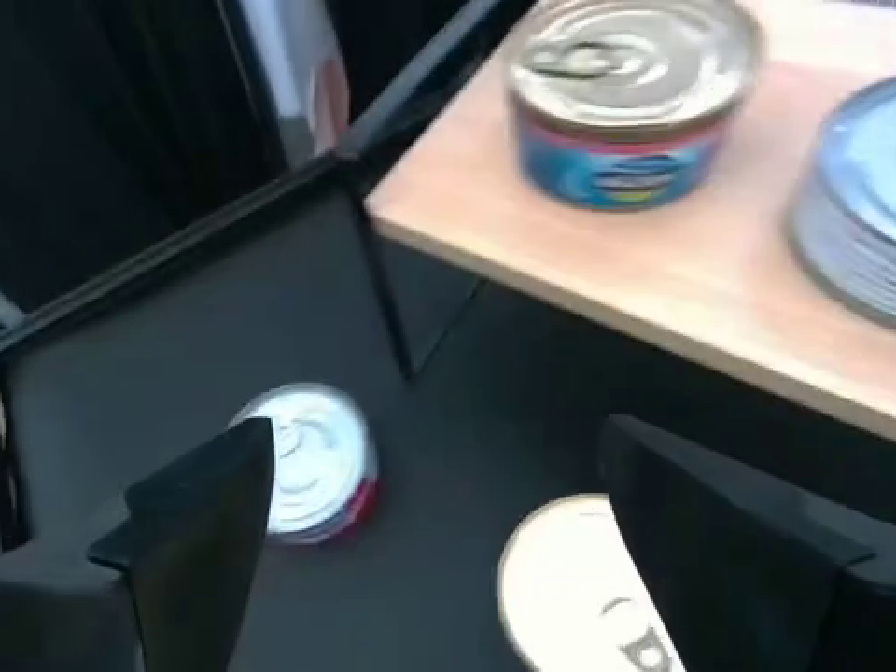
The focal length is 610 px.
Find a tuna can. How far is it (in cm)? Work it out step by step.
Position in the image: (633, 71)
Edge pixels: (510, 104), (738, 104)
Size in the image = 738 - 510 = 228 px
Actual size ≈ 7.4 cm
Depth = focal length · actual size / size in the image = 610 · 7.4 / 228 = 19.8 cm
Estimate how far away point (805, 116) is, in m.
0.23
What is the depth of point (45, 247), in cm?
121.8
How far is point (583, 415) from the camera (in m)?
0.34
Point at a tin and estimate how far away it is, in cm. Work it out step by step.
Position in the image: (325, 456)
Edge pixels: (289, 386), (334, 536)
Size in the image = √((334 - 289)² + (536 - 386)²) = 157 px
Actual size ≈ 9.1 cm
Depth = focal length · actual size / size in the image = 610 · 9.1 / 157 = 35.4 cm
